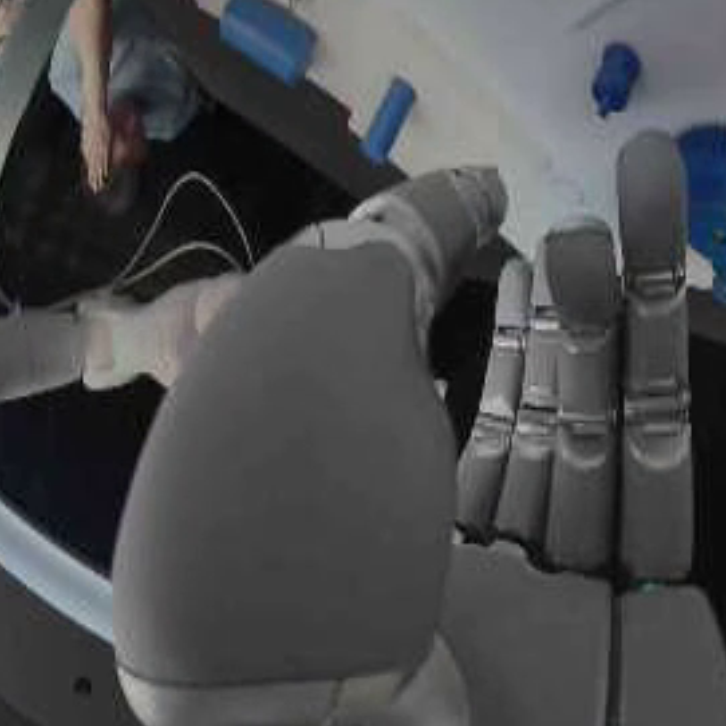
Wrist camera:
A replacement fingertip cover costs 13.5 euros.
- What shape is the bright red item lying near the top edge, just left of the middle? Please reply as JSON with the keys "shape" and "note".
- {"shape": "roughly cylindrical", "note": "The item there is blue, not red."}
- Say the depth of pixel [711, 146].
- 2.9 in
- Which sits closer to the camera, pixel [612, 97] or pixel [338, 20], in this frame?
- pixel [612, 97]
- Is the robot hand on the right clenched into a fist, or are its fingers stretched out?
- Its fingers are mostly stretched out.
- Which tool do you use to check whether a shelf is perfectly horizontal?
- A spirit level.
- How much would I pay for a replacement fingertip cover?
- A replacement fingertip cover costs 13.5 euros.
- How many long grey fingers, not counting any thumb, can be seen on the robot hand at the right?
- Four fingers.
